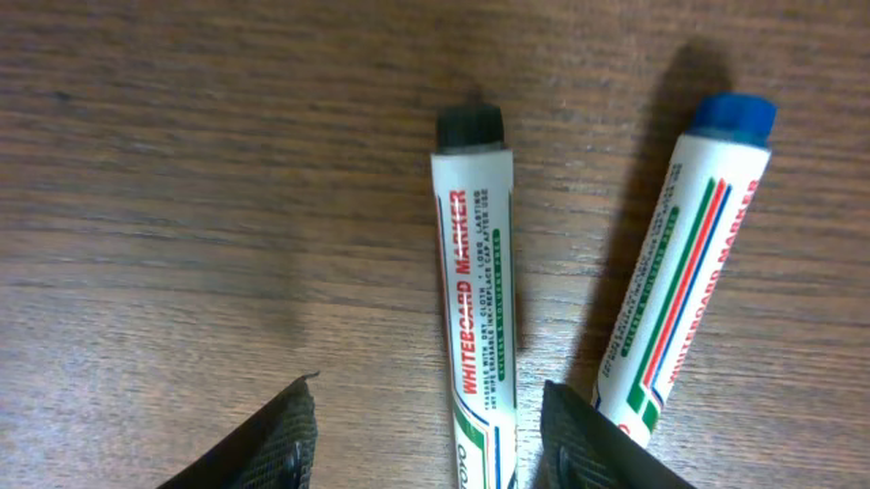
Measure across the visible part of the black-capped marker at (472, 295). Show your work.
True size ~ 1.5 cm
Endpoints: (444, 296), (515, 295)
Apparent size = sqrt((515 - 444)**2 + (296 - 295)**2) = 71 px
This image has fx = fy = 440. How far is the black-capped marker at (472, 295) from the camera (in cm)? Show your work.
Depth = focal length * true size / apparent size = 440 * 1.5 / 71 = 9.3 cm
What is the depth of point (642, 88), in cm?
9.3
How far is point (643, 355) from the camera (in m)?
0.092
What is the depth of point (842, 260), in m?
0.102
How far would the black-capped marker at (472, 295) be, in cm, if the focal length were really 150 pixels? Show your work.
Depth = focal length * true size / apparent size = 150 * 1.5 / 71 = 3.2 cm
